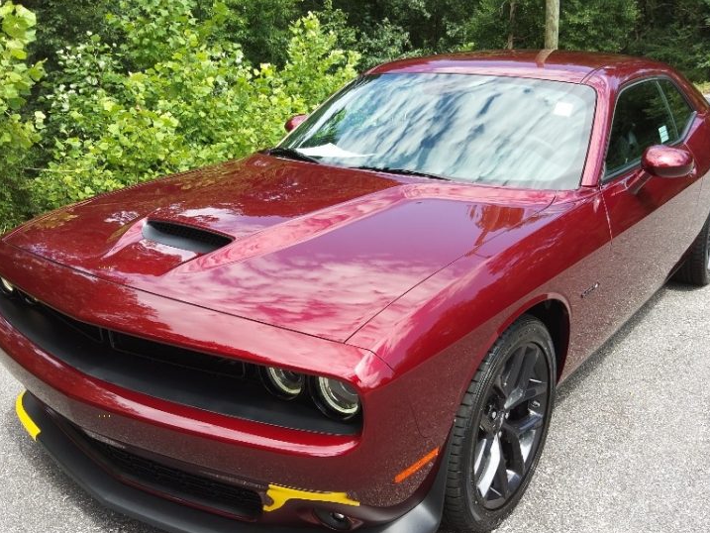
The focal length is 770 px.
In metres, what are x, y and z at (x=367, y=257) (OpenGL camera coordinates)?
(0.04, 0.03, -2.37)

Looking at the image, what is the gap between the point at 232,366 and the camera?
7.21 ft

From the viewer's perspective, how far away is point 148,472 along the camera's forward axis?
7.79ft

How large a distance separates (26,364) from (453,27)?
91.4ft

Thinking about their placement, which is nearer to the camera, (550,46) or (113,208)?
(113,208)

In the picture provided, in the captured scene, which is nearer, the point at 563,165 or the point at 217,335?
the point at 217,335

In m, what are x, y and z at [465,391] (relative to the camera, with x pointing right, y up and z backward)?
(0.33, -0.37, -2.25)

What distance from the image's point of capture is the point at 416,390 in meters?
2.02

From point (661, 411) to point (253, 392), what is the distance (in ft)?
6.72

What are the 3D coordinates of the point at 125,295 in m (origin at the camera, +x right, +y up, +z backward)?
(-0.66, -0.08, -2.21)

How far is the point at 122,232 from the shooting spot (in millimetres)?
2634

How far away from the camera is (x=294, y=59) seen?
323 inches

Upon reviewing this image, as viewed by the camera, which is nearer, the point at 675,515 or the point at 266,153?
the point at 675,515

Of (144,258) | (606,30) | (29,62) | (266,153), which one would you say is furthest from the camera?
(606,30)

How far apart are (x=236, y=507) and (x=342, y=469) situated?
1.49 ft

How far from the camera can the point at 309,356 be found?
1.91 m

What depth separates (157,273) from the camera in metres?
2.28

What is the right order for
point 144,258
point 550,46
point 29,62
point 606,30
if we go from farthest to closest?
1. point 606,30
2. point 29,62
3. point 550,46
4. point 144,258

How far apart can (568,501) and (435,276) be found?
107 cm

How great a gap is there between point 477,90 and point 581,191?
77cm

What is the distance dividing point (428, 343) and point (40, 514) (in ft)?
5.01

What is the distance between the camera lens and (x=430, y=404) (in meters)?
2.08

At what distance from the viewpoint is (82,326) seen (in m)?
2.49
